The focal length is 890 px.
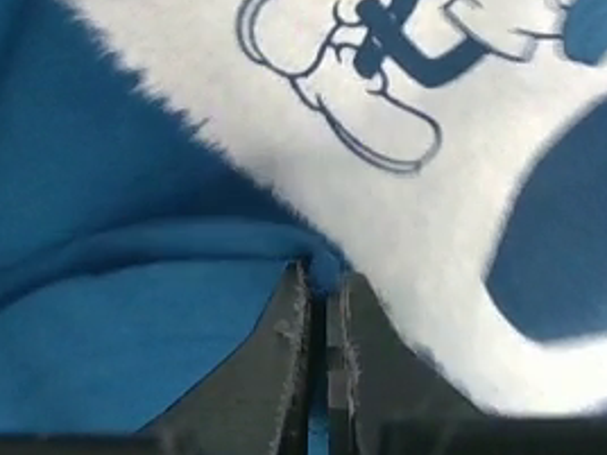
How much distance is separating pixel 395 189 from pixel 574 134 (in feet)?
0.127

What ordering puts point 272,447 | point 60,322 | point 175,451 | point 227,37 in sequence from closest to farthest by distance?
point 175,451 < point 272,447 < point 227,37 < point 60,322

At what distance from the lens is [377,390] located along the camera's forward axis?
9.4cm

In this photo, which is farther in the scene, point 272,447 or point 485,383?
point 485,383

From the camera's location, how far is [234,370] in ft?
0.333

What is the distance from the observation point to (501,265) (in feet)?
0.637

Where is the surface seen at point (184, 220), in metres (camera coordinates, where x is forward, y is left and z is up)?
(0.192, 0.025, 0.002)

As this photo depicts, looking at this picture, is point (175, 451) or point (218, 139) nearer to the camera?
point (175, 451)

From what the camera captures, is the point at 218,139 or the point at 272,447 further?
the point at 218,139

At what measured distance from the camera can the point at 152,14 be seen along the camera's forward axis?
174 millimetres

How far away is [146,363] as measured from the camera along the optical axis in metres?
0.203

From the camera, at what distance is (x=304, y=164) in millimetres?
187

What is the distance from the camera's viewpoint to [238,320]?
198 mm

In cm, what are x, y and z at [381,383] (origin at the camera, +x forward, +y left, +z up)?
(9.6, -0.8, -1.7)

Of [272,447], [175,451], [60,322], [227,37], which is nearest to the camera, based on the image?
[175,451]

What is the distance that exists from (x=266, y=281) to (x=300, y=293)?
5.9 centimetres

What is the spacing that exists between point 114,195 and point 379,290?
0.201ft

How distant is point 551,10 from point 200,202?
0.082 metres

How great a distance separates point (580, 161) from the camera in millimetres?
182

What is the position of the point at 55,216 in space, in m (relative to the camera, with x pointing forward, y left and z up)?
(0.193, 0.053, 0.003)

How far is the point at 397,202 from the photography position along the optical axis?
189mm

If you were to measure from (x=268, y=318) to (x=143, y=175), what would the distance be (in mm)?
78

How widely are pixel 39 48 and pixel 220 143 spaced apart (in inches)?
1.59
